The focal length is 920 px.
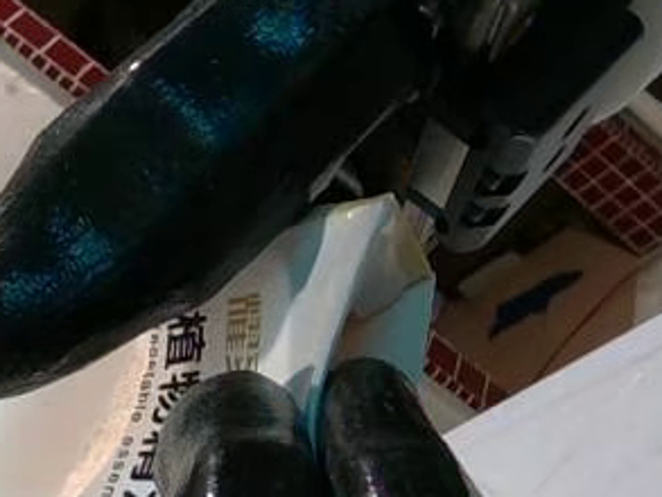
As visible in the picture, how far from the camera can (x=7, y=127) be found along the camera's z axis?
3.261ft

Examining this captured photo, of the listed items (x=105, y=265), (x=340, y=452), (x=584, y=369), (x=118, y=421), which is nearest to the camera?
(x=340, y=452)

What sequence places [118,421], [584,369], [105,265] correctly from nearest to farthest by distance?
[105,265] < [118,421] < [584,369]

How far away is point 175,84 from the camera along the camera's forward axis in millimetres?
108

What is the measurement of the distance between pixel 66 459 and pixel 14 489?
0.44 inches

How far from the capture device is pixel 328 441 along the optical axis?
3.19 inches

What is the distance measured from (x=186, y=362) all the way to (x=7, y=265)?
0.030 meters

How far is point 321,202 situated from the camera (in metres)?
0.127

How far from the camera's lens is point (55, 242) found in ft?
0.332

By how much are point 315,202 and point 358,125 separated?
1.2 cm

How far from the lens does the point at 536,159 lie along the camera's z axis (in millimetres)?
138

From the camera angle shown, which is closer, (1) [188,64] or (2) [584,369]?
(1) [188,64]

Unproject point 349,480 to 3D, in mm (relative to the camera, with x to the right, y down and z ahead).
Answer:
(1, 19, 73)

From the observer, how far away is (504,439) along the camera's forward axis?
52.3 centimetres

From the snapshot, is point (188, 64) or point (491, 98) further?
point (491, 98)

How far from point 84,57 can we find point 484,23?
0.999 m

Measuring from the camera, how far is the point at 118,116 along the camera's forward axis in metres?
0.106

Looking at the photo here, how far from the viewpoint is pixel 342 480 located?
7.4 centimetres

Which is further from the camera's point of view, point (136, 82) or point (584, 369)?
point (584, 369)

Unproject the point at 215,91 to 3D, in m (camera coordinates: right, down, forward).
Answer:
(-0.014, -0.018, 0.109)

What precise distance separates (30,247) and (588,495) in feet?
1.233

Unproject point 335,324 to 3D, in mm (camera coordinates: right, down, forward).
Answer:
(0, 9, 104)

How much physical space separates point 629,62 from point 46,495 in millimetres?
108
